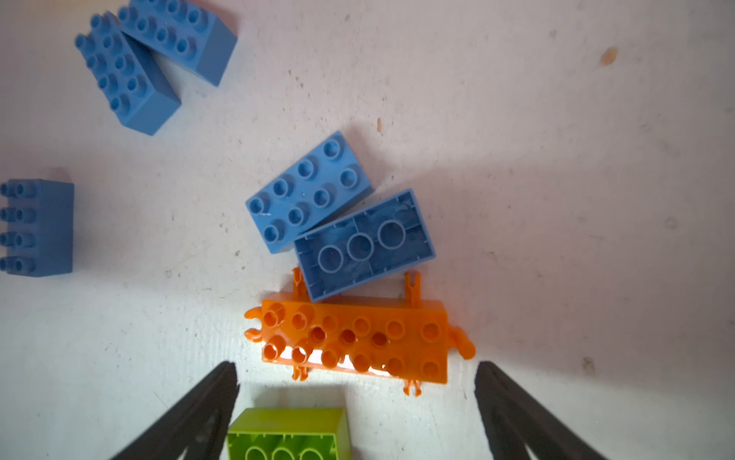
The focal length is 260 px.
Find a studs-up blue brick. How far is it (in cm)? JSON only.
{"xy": [325, 183], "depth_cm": 13.2}
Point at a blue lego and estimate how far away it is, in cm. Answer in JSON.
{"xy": [144, 101], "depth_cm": 15.6}
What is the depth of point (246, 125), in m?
0.163
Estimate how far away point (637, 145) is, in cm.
12.1
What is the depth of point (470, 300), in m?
0.136
